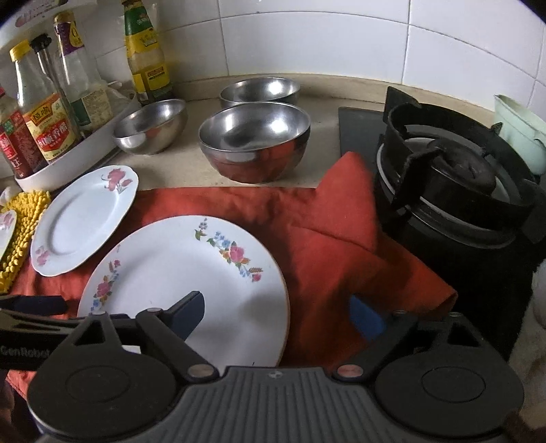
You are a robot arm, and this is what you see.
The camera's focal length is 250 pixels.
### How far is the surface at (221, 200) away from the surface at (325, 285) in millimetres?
131

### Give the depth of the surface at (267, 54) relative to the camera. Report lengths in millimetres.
372

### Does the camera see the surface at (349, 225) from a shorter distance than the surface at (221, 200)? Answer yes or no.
Yes

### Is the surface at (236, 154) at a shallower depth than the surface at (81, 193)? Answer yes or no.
Yes

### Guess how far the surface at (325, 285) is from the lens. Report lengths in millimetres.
160

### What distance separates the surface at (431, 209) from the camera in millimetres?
197

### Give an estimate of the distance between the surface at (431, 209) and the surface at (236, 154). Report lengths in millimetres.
179

